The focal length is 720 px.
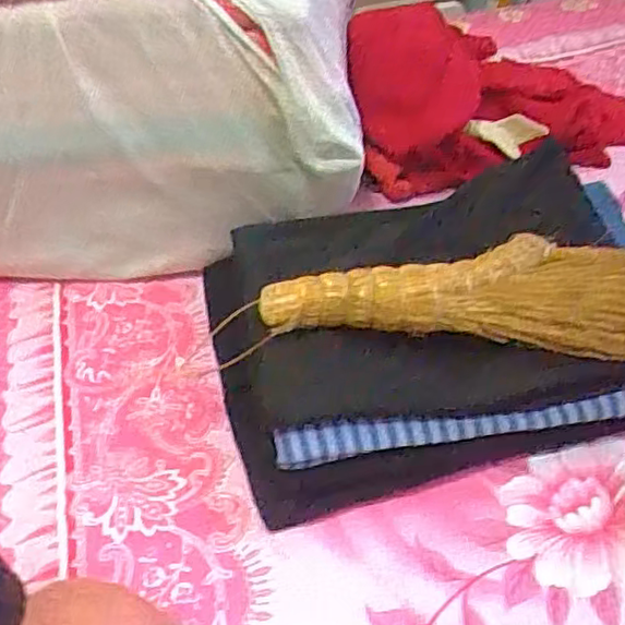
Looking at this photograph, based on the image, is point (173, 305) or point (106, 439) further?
point (173, 305)

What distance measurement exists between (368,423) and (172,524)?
0.528ft

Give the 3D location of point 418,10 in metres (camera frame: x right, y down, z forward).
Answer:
(0.108, -0.308, 0.724)

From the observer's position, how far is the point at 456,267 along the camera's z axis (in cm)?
52.4

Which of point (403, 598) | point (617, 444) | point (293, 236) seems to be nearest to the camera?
point (403, 598)

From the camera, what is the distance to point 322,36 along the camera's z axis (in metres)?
0.58

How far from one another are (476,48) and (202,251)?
39.5 cm

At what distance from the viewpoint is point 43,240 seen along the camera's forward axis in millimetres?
696

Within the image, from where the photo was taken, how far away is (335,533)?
1.670ft

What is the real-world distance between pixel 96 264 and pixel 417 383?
1.202 ft

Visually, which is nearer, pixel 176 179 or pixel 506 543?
pixel 506 543

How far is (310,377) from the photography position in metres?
0.51

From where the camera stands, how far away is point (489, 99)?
741 millimetres

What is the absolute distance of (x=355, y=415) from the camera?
50.5 cm

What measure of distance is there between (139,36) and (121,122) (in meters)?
0.07

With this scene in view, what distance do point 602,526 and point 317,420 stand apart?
211mm

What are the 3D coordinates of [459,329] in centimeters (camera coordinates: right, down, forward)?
(10.5, 1.2, 51.3)

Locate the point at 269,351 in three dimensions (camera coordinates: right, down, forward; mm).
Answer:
(-31, 28, 521)

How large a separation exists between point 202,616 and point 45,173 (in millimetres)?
408

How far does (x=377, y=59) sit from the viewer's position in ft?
2.47

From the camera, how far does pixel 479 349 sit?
0.51m

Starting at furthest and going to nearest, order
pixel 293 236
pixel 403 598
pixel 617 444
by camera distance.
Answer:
1. pixel 293 236
2. pixel 617 444
3. pixel 403 598

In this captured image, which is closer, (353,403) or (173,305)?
(353,403)
